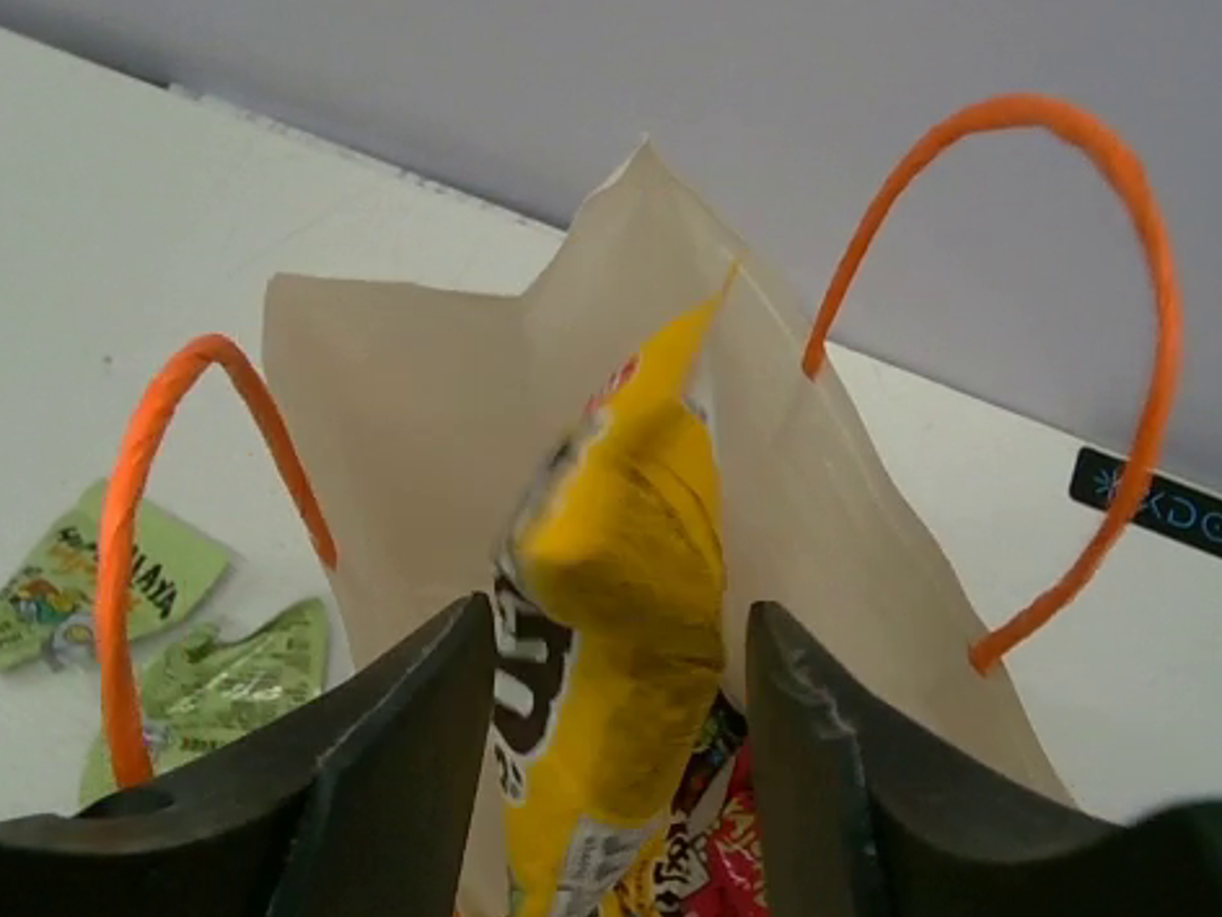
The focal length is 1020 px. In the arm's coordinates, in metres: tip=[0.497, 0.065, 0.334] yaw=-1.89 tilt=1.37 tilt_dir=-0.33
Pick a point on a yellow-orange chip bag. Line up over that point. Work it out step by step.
Yellow-orange chip bag: at (599, 742)
Going straight down, the gripper lands at: (618, 625)
Error right in the image ≈ -0.002 m
Error up in the image ≈ -0.011 m
Image right, in the arm's axes = (cos(yaw), sin(yaw)) = (cos(-1.89), sin(-1.89)) = (-0.314, -0.949)
Image up, in the arm's axes = (-sin(yaw), cos(yaw)) = (0.949, -0.314)
Move = error right * image right + error up * image up = -0.002 * (-0.314, -0.949) + (-0.011) * (0.949, -0.314) = (-0.010, 0.005) m
Target = tip + move = (0.497, 0.065) + (-0.010, 0.005) = (0.487, 0.070) m
Distance to move = sqrt((-0.010)^2 + 0.005^2) = 0.011 m
Already lined up (within 0.02 m)? 0.011 < 0.02, so yes
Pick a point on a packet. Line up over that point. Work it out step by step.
Packet: at (42, 607)
Going straight down, the gripper lands at: (618, 625)
Error right in the image ≈ -0.244 m
Error up in the image ≈ 0.109 m
Image right, in the arm's axes = (cos(yaw), sin(yaw)) = (cos(-1.89), sin(-1.89)) = (-0.314, -0.949)
Image up, in the arm's axes = (-sin(yaw), cos(yaw)) = (0.949, -0.314)
Move = error right * image right + error up * image up = -0.244 * (-0.314, -0.949) + 0.109 * (0.949, -0.314) = (0.180, 0.197) m
Target = tip + move = (0.497, 0.065) + (0.180, 0.197) = (0.677, 0.262) m
Distance to move = sqrt(0.180^2 + 0.197^2) = 0.267 m
Already lined up (within 0.02 m)? 0.267 >= 0.02, so no
